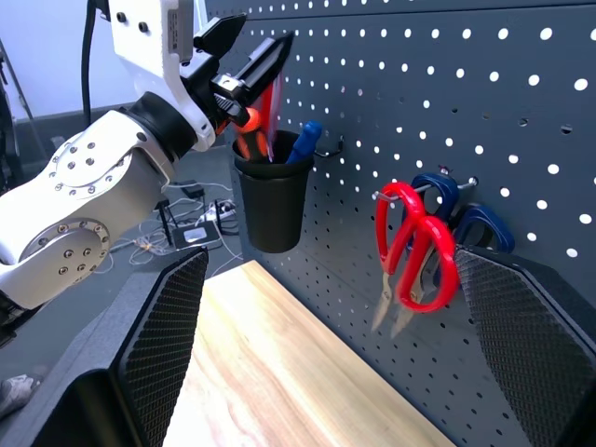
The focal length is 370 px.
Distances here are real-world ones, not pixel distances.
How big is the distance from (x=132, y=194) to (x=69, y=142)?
5.2 cm

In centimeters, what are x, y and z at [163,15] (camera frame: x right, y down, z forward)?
(-6.9, -11.0, 19.3)

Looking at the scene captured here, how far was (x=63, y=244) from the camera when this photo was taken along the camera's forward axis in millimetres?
209

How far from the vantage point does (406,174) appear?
0.994 feet

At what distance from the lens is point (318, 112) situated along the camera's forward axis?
377mm

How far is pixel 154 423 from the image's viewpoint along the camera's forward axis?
0.225ft

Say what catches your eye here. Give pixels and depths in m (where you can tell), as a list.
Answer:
- red-handled screwdriver [272, 103]: 0.303 m
- red scissors [447, 258]
- black cup [272, 199]: 0.351 m

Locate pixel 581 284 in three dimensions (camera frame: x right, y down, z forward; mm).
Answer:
(169, 36, 214)

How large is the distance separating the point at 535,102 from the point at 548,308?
7.10 inches

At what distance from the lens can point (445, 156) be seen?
0.870 feet

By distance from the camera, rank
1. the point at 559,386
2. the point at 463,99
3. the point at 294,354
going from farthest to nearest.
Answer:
the point at 294,354
the point at 463,99
the point at 559,386

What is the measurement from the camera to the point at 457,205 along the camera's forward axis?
0.260 metres

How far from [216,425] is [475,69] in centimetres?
42.0

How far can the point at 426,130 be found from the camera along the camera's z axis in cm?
27.1

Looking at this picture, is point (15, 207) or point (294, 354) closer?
point (15, 207)

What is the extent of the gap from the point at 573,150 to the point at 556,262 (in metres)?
0.068

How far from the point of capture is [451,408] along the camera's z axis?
0.366 meters
